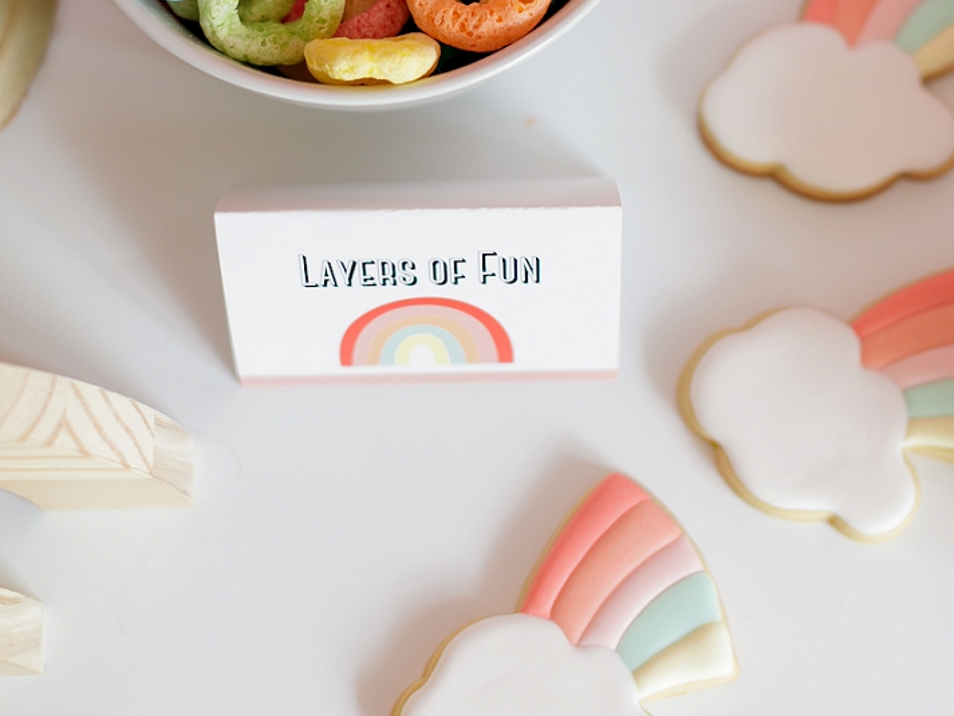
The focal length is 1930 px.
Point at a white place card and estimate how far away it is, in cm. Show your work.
Position in the image: (425, 282)
Endpoints: (225, 284), (621, 275)
Size in pixels = √((621 - 225)² + (284 - 275)²) = 396 px
True size ≈ 8.8 cm
Distance = focal length · true size / size in pixels = 1930 · 8.8 / 396 = 42.9 cm
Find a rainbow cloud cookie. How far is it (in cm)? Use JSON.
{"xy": [571, 679], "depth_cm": 41.6}
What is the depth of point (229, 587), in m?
0.433
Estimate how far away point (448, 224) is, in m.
0.425
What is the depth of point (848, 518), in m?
0.436
